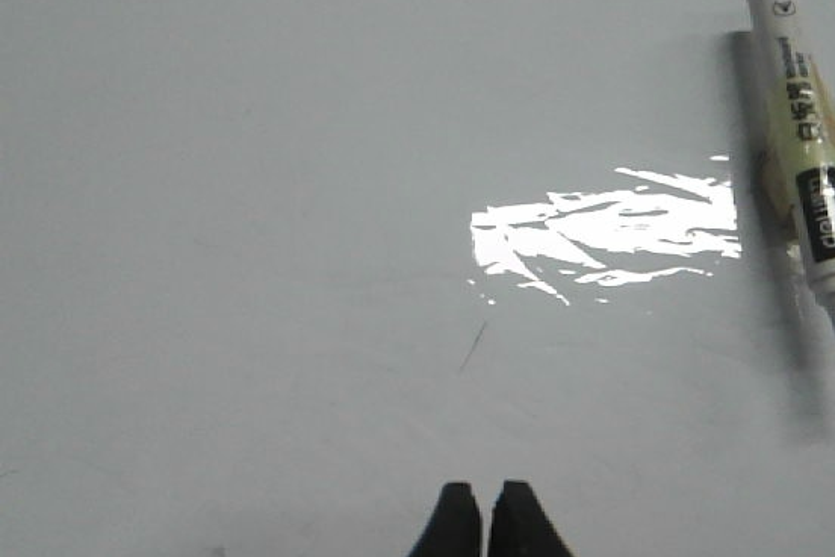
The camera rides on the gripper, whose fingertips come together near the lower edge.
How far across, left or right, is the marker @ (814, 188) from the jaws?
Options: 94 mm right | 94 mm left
94 mm right
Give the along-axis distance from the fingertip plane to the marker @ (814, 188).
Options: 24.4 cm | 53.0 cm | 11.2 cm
11.2 cm
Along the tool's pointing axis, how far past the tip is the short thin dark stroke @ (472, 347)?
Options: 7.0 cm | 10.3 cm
10.3 cm
